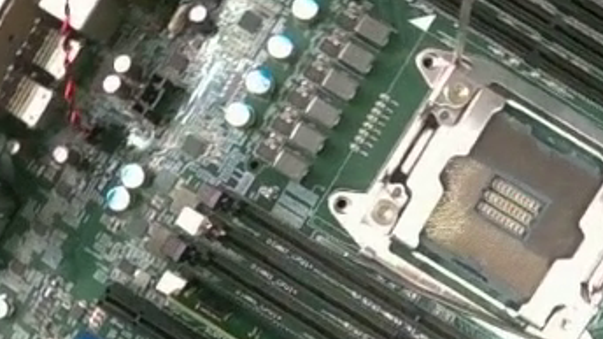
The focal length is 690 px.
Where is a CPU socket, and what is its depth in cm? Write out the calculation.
Position in the image: (505, 208)
Edges: (451, 302), (564, 110)
Size in the image = sqrt((564 - 451)^2 + (302 - 110)^2) = 223 px
Physical size: about 7.5 cm
Distance from the camera = focal length * physical size / size in the image = 690 * 7.5 / 223 = 23.2 cm
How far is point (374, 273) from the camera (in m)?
0.235
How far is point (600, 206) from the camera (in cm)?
22.8
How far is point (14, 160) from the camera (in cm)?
24.4
